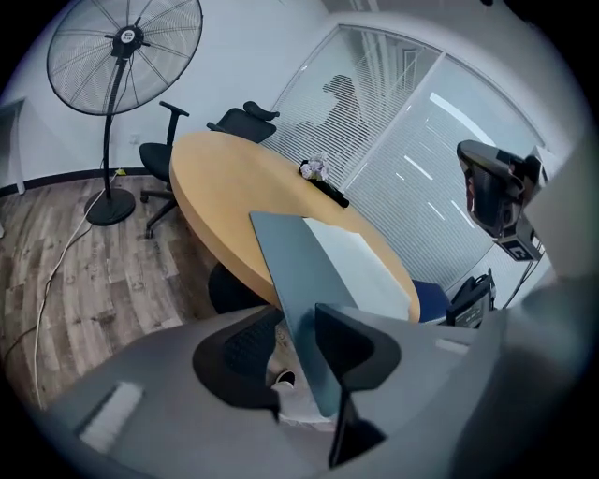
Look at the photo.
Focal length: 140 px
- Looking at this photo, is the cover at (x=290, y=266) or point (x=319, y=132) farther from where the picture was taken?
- point (x=319, y=132)
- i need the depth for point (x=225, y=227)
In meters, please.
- roughly 0.115 meters
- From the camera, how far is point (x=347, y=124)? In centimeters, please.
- roughly 87.3 centimeters
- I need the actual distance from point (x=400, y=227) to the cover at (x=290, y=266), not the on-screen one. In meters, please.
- roughly 1.004 meters
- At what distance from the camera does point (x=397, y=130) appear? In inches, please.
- roughly 27.7 inches
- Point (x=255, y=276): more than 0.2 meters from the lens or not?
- no
